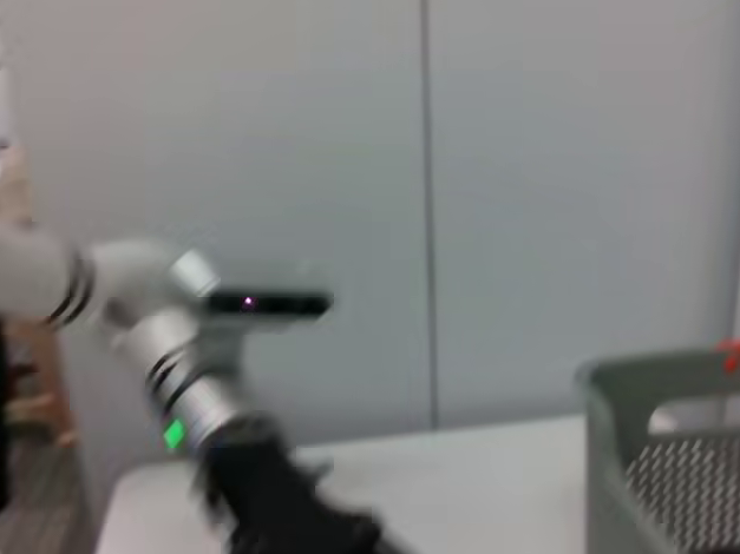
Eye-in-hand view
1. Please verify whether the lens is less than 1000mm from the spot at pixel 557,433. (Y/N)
Y
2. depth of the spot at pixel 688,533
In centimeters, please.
52.7cm
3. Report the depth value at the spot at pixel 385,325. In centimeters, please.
77.1cm
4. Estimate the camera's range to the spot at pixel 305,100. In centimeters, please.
69.2cm
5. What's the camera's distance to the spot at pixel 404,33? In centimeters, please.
68.3cm
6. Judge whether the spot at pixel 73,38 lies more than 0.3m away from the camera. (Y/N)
Y
